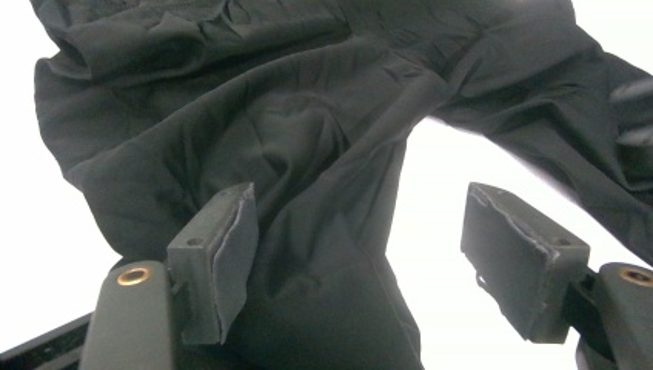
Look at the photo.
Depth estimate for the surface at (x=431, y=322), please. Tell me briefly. The surface at (x=431, y=322) sits 134 mm from the camera.
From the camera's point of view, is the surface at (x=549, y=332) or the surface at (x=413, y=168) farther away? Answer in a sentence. In terms of distance to the camera, between the surface at (x=413, y=168) and the surface at (x=549, y=332) the larger belongs to the surface at (x=413, y=168).
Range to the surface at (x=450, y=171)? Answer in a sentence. From where the picture was taken, the surface at (x=450, y=171) is about 177 mm away.
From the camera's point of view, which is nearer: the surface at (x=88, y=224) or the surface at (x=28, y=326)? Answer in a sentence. Between the surface at (x=88, y=224) and the surface at (x=28, y=326), the one more in the foreground is the surface at (x=28, y=326).
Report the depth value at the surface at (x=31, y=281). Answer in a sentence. Measured from the camera, the surface at (x=31, y=281) is 120 mm away.
